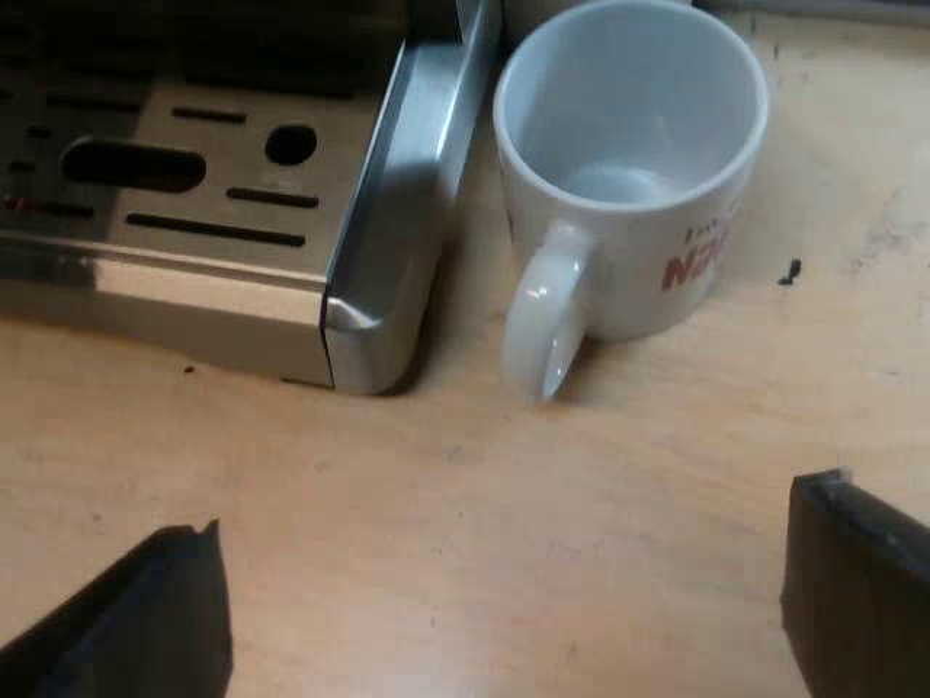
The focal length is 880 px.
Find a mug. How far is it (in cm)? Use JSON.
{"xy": [625, 160], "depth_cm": 35.2}
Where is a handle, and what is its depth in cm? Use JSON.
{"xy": [550, 313], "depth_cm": 26.3}
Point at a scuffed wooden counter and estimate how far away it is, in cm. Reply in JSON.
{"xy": [436, 495], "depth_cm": 32.5}
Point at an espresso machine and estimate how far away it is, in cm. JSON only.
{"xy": [218, 189], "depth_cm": 31.7}
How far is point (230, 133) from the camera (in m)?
0.327
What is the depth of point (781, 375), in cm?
33.1
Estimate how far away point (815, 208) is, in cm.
35.7
